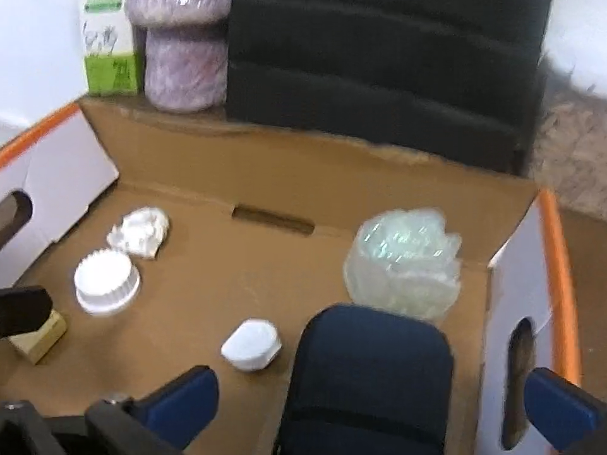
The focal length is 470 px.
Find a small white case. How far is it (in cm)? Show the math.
Pixel: (251, 345)
Endpoints: (234, 367), (273, 323)
Apparent size = sqrt((273 - 234)^2 + (367 - 323)^2) = 59 px
Actual size: about 3.0 cm
Distance from the camera = focal length * actual size / apparent size = 470 * 3.0 / 59 = 23.9 cm
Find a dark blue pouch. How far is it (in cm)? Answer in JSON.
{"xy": [369, 391], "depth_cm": 19.2}
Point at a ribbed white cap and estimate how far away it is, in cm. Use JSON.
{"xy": [105, 282], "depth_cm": 23.6}
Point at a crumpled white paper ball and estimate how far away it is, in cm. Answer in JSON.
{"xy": [140, 231], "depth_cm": 26.7}
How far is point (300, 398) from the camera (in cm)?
18.7
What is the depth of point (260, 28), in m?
0.35
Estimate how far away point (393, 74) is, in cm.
34.8
